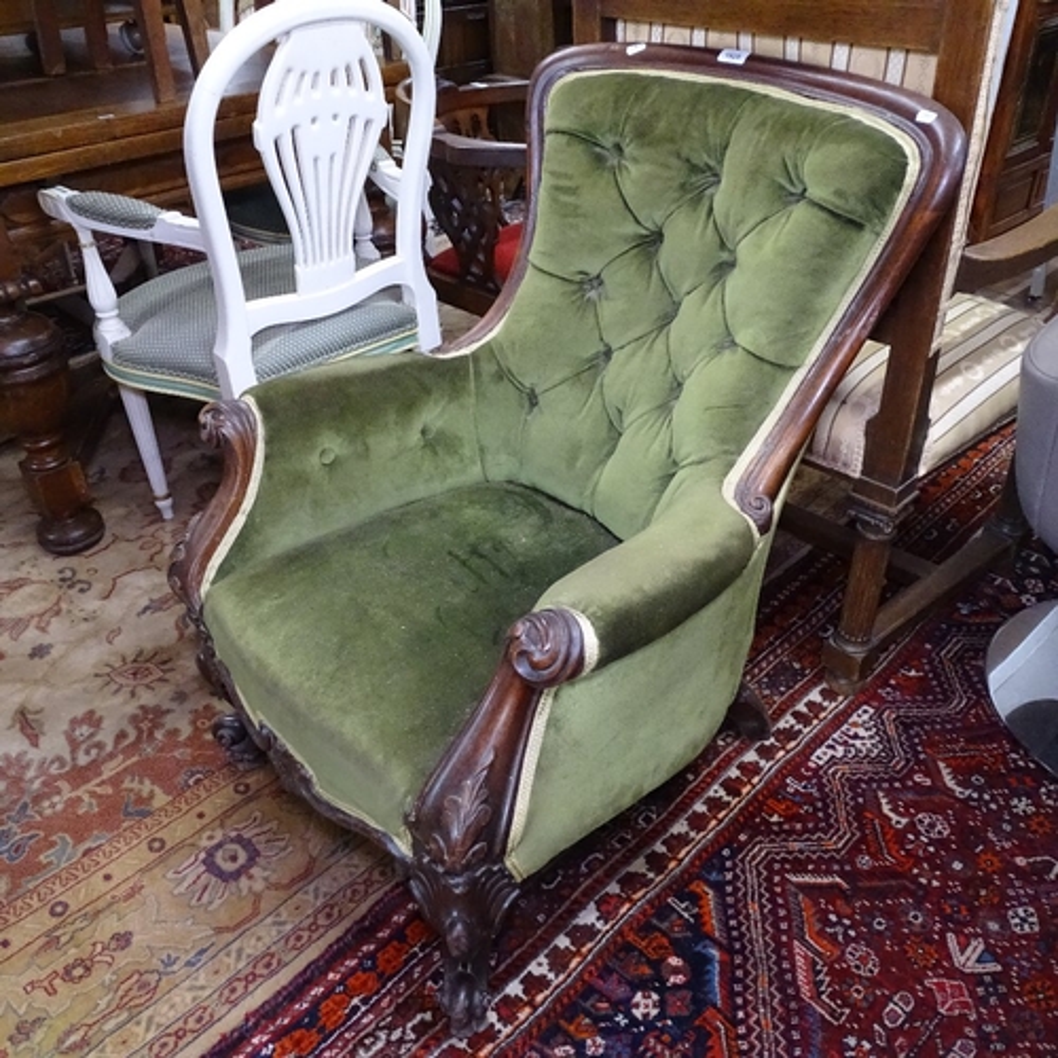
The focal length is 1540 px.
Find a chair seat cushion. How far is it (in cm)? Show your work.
Location: (392, 633)
Endpoints: (269, 726), (557, 502)
Apparent span = √((557 - 269)² + (726 - 502)²) = 365 px
Real span ≈ 44.8 cm
Depth = focal length × real span / apparent span = 1540 × 44.8 / 365 = 189.0 cm
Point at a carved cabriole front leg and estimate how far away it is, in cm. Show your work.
Location: (485, 809)
Endpoints: (455, 1033), (536, 614)
Apparent span = √((536 - 455)² + (1033 - 614)²) = 427 px
Real span ≈ 46.8 cm
Depth = focal length × real span / apparent span = 1540 × 46.8 / 427 = 168.8 cm
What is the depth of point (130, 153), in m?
2.62
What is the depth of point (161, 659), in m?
2.47
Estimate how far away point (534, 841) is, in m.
1.77
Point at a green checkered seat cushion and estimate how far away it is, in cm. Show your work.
Location: (276, 350)
Endpoints: (113, 345), (413, 318)
Apparent span = √((413 - 113)² + (345 - 318)²) = 301 px
Real span ≈ 50.3 cm
Depth = focal length × real span / apparent span = 1540 × 50.3 / 301 = 257.3 cm
